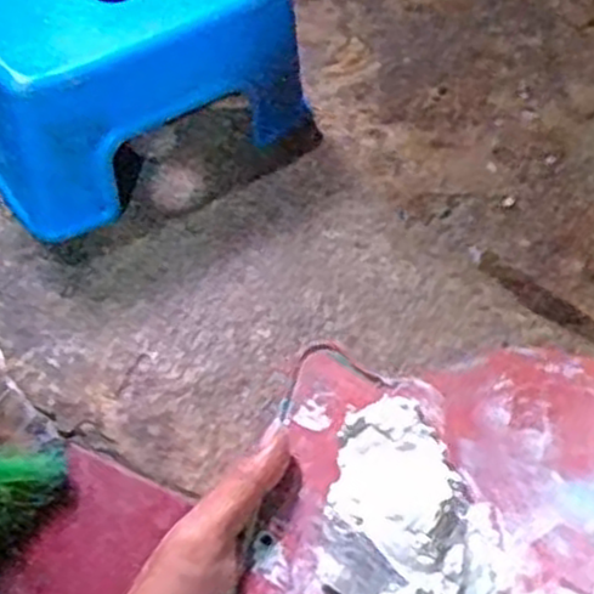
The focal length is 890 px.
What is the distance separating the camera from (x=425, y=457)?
35.7 centimetres

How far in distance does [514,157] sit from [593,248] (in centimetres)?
10.8

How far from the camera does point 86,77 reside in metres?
0.659

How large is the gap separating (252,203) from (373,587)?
0.475 metres

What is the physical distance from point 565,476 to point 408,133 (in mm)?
499

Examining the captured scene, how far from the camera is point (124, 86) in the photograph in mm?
685

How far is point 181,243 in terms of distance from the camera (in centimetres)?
73.5

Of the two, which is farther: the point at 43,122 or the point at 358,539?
the point at 43,122

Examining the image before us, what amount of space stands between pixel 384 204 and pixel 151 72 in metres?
0.225

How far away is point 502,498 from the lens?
362 mm

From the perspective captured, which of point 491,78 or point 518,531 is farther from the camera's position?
point 491,78

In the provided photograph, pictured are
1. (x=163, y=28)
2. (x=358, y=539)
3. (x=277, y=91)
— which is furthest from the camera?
(x=277, y=91)

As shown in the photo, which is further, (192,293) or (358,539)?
(192,293)

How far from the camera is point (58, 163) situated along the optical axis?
692 millimetres

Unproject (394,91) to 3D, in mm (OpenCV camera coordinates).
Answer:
(90, -192, 838)

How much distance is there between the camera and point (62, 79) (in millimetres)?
647

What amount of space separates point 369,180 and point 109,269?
9.29 inches

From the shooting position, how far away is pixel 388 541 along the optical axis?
332 millimetres

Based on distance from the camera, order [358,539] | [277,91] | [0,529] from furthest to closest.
[277,91] → [0,529] → [358,539]

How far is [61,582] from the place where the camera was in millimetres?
619

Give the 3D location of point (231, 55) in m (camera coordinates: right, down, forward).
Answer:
(-0.054, -0.200, 0.729)

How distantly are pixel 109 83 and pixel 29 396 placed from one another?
24.9 cm

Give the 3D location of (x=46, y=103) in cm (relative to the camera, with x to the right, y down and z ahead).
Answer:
(-18.8, -14.6, 65.3)
